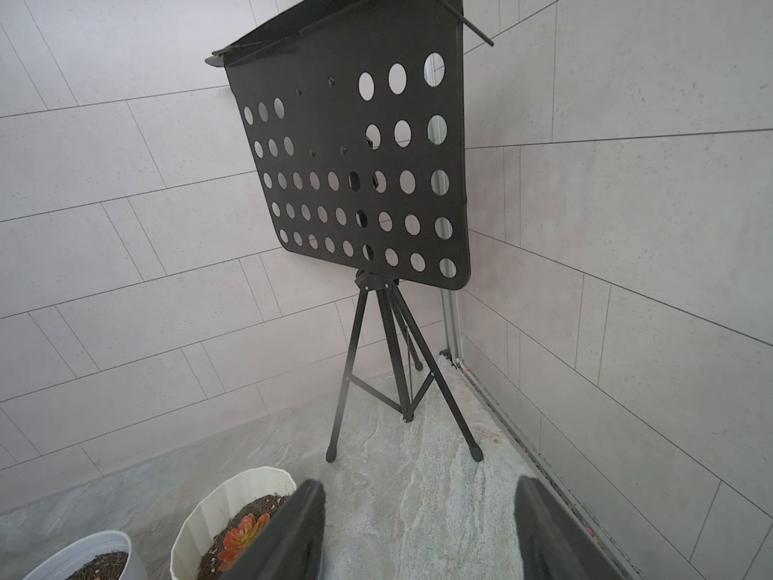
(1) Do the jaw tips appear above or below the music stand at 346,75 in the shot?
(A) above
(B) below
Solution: (B) below
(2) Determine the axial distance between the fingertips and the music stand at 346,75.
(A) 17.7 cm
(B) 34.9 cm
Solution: (B) 34.9 cm
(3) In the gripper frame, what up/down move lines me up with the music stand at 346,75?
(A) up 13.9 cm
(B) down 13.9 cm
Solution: (A) up 13.9 cm
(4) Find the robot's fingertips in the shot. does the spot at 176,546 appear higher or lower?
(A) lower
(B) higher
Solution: (A) lower
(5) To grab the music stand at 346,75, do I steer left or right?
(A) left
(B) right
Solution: (A) left
